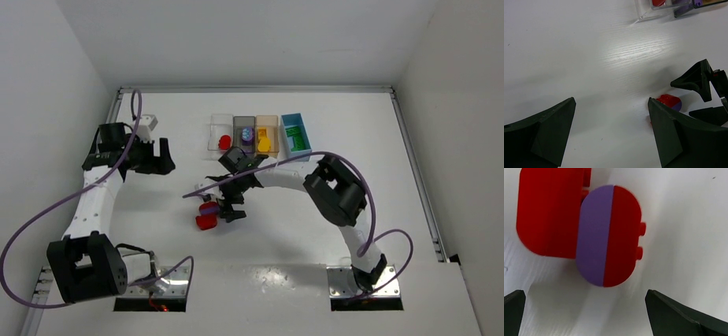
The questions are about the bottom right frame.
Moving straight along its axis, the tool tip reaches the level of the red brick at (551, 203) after 29 millimetres.
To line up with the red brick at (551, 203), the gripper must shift left.
